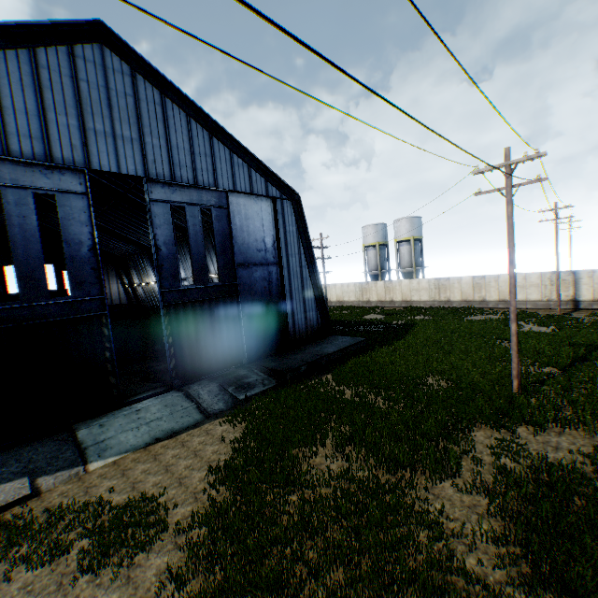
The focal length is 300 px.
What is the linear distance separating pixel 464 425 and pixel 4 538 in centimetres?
1337

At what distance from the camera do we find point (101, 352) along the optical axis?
13141 mm

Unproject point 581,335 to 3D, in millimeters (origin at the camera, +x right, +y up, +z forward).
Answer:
(18256, -2384, 19312)

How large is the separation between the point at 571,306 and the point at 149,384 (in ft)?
120

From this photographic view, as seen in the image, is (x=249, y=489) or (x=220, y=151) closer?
(x=249, y=489)

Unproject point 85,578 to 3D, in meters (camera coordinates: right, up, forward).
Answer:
(-4.50, -5.89, 6.30)

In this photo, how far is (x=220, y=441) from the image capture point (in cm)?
1117

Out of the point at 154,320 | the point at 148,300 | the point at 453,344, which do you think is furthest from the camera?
the point at 148,300

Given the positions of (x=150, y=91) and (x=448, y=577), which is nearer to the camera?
(x=448, y=577)

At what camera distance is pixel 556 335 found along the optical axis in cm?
1961

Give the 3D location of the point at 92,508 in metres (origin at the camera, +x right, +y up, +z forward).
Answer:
(-5.76, -5.84, 8.32)

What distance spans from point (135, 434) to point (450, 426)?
39.2 feet

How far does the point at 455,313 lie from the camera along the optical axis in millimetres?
31359

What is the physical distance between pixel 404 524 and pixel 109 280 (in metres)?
60.5

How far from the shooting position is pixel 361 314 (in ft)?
124

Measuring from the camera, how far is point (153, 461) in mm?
10320

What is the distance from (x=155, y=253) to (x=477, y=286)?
33362 millimetres

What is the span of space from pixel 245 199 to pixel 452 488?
56.7 ft

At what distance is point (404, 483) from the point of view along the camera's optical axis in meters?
8.15

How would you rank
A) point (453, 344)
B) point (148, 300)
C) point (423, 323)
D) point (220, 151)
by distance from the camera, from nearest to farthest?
1. point (220, 151)
2. point (453, 344)
3. point (423, 323)
4. point (148, 300)

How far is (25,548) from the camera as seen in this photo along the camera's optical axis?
720cm

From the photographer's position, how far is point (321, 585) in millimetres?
5711
